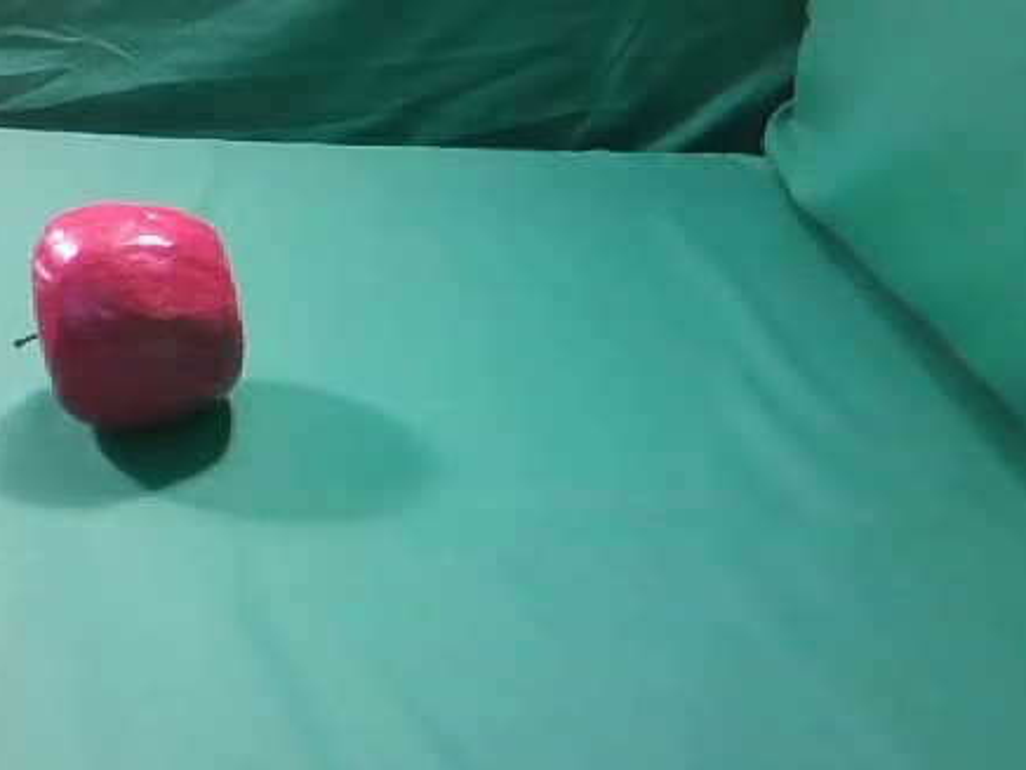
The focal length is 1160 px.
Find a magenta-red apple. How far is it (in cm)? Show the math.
Position in the image: (137, 300)
Edge pixels: (120, 203), (154, 424)
Size in pixels = sqrt((154 - 120)**2 + (424 - 203)**2) = 224 px
Real size ~ 7.9 cm
Depth = focal length * real size / size in pixels = 1160 * 7.9 / 224 = 40.9 cm
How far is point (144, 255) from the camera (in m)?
0.391
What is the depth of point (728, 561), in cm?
38.2
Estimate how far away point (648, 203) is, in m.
0.631
